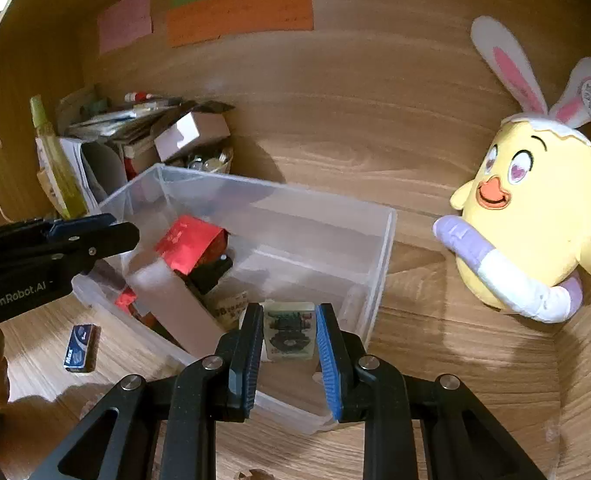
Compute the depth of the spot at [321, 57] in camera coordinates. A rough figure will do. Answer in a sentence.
Relative to the camera, the spot at [321, 57] sits at a depth of 24 cm.
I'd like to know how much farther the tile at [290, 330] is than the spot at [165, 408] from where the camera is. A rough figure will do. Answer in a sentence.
The depth gap between the spot at [165, 408] and the farther tile at [290, 330] is 7 cm.
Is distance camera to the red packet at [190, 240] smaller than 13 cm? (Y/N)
N
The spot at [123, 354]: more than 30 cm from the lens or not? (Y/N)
N
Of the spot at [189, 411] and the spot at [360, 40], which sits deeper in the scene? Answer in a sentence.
Comparing the spot at [360, 40] and the spot at [189, 411], the more distant object is the spot at [360, 40].
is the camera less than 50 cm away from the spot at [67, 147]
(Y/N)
Y
